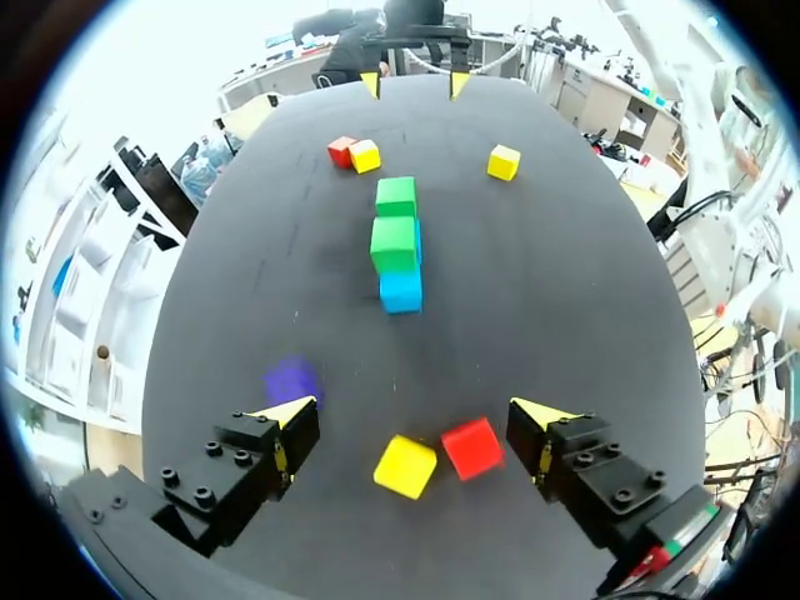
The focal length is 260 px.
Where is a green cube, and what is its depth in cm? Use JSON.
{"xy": [393, 249], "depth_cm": 17.1}
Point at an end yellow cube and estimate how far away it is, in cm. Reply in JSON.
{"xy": [365, 153], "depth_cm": 28.0}
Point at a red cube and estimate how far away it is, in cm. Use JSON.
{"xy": [473, 449], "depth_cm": 14.4}
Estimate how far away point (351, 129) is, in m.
0.37
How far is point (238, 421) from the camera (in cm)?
6.7
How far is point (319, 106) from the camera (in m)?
0.44
